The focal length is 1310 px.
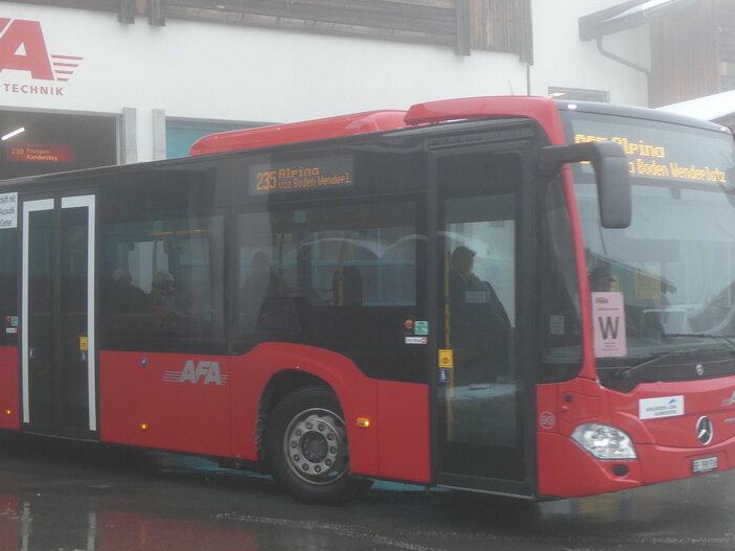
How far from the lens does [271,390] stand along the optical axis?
997cm

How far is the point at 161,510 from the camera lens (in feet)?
31.9

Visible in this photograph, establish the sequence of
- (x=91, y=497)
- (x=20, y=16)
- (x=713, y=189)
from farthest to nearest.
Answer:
(x=20, y=16) > (x=91, y=497) > (x=713, y=189)

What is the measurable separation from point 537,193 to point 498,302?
742mm

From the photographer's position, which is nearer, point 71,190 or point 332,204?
point 332,204

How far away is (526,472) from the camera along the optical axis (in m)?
8.15

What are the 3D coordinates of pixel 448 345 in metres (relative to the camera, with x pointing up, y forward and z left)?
(-0.46, 8.58, -0.53)

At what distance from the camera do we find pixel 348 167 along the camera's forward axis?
9.37m

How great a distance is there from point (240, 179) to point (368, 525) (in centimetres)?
295

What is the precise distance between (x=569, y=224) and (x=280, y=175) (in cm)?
270

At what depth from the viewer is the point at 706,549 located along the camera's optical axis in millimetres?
7946

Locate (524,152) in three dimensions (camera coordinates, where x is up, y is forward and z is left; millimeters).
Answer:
(776, 8238, -987)

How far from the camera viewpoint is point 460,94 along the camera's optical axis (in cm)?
1914

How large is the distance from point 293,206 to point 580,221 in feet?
8.38

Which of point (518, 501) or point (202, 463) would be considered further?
point (202, 463)

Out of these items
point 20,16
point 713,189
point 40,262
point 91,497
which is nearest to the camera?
point 713,189

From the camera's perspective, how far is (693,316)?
8.42 meters

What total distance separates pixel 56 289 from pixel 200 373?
7.66 feet

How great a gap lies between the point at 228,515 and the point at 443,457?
181 centimetres

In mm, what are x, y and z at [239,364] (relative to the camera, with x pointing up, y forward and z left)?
(-690, 10117, 989)

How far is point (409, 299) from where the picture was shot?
8833 millimetres

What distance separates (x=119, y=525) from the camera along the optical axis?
906 centimetres
